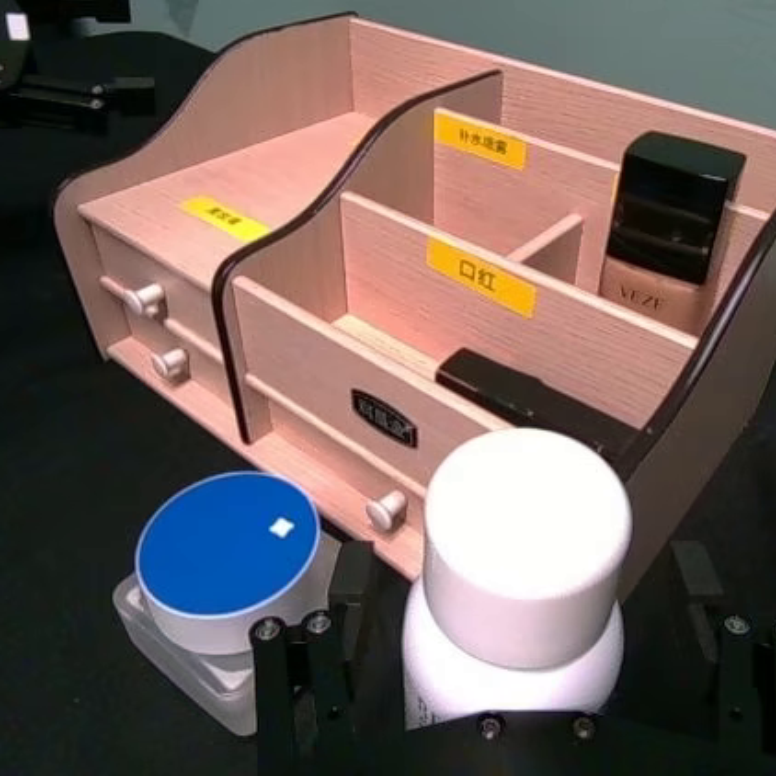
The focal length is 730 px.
Q: Q: distance between the drawer knob seen at (388, 510) and the blue lid seen at (228, 541)? Reply in plain English.
A: I get 2.6 inches.
Q: Which is the more distant of the blue lid and the drawer knob seen at (388, 510)? Reply in plain English.
A: The drawer knob lies farther out.
Q: How wide do my fingers need to spread to hold the blue lid? Reply in plain English.
A: It's about 2.1 inches across.
Q: From this vantage point, how far off is the yellow sticker seen at (458, 265)? Reply in plain English.
A: Roughly 10.7 inches from the viewpoint.
